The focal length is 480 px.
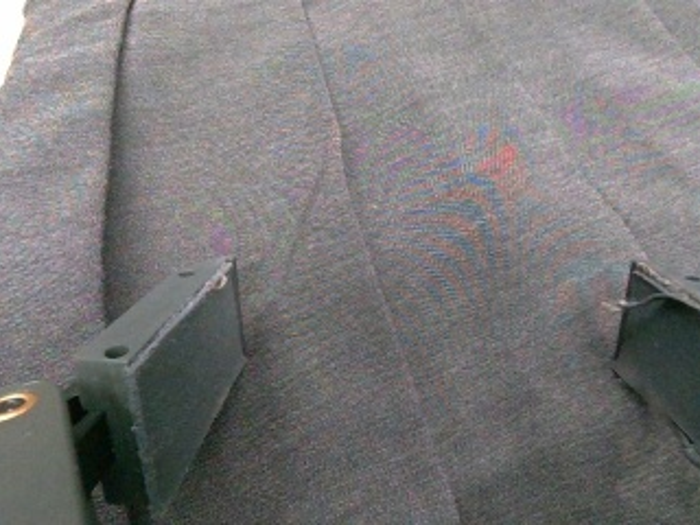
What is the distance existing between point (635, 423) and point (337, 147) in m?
0.100

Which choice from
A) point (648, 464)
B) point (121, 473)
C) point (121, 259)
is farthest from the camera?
point (121, 259)

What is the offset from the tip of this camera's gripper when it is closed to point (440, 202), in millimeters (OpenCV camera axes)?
(5, -24, 12)

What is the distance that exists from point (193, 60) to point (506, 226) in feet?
0.363

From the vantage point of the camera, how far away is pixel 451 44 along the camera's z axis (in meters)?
0.155

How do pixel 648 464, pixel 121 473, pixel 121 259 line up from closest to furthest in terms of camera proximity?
pixel 121 473, pixel 648 464, pixel 121 259

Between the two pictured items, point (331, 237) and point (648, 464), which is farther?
point (331, 237)

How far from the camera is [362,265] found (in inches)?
4.58

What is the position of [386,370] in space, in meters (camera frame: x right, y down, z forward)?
(0.008, 0.024, 0.104)

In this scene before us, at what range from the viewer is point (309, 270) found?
4.57 inches

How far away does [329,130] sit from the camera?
13.8 centimetres

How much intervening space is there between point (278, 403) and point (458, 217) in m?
0.063

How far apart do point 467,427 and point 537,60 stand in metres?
0.120

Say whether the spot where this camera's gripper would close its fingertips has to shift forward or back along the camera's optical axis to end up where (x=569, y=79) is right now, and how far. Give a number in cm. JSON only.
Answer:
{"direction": "forward", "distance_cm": 3.4}

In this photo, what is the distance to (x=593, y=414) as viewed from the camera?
9.6 centimetres

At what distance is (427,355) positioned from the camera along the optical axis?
106mm

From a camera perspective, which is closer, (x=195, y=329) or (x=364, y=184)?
(x=195, y=329)

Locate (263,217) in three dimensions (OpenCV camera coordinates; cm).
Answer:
(-2.2, -1.1, 12.4)

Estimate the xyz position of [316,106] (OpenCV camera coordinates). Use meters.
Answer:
(-0.010, -0.047, 0.143)

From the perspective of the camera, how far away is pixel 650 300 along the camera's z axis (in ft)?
0.257

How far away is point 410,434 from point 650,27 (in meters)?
0.162

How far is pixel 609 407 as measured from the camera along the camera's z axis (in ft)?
0.312

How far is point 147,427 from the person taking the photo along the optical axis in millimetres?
64

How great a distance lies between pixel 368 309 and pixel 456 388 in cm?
2.7

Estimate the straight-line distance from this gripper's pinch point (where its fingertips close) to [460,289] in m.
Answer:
0.007

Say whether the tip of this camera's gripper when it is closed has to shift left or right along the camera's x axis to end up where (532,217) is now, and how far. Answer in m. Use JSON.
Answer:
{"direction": "right", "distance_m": 0.028}

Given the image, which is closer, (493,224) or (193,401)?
(193,401)
